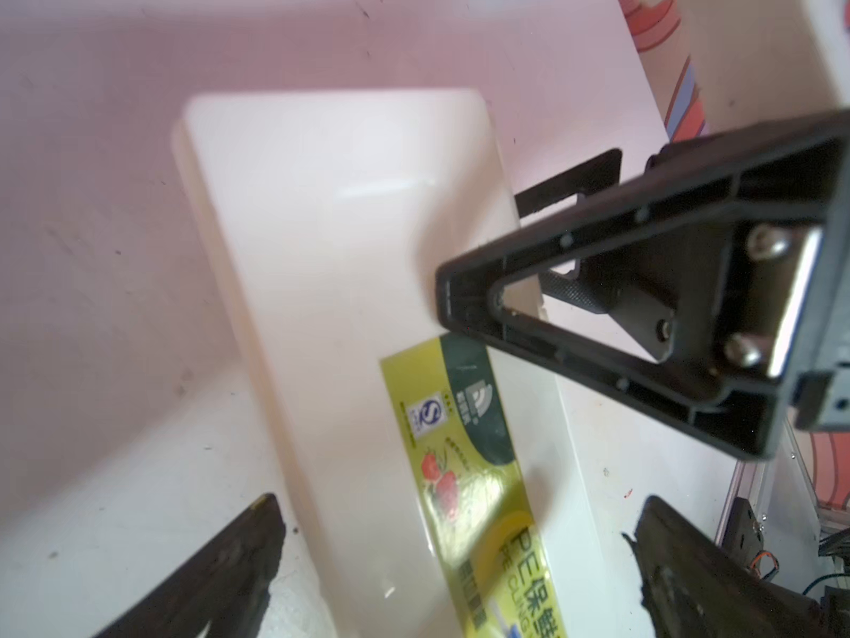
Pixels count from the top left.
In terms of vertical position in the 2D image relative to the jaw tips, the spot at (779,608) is further down.
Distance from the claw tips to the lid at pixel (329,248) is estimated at 2.8 in.
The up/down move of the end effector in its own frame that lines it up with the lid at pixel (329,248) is 2.5 in up.
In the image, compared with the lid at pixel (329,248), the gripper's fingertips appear lower.
